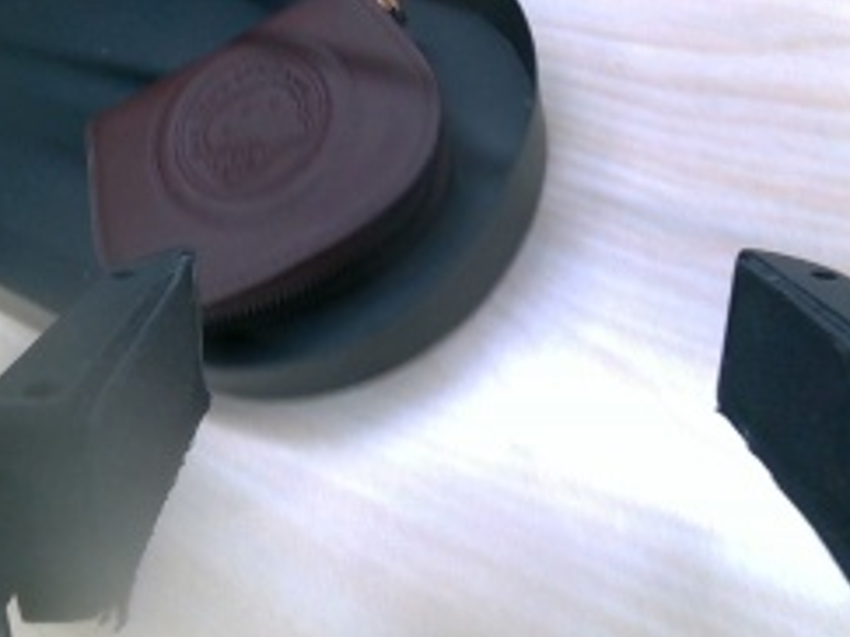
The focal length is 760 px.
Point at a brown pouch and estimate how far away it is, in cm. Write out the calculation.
Location: (267, 166)
Opposite edges: (105, 261), (432, 77)
Size in pixels = sqrt((432 - 105)^2 + (261 - 77)^2) = 375 px
Real size ≈ 10.4 cm
Distance from the camera = focal length * real size / size in pixels = 760 * 10.4 / 375 = 21.1 cm
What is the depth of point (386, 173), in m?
0.20
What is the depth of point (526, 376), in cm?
19.5
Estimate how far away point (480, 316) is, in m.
0.21
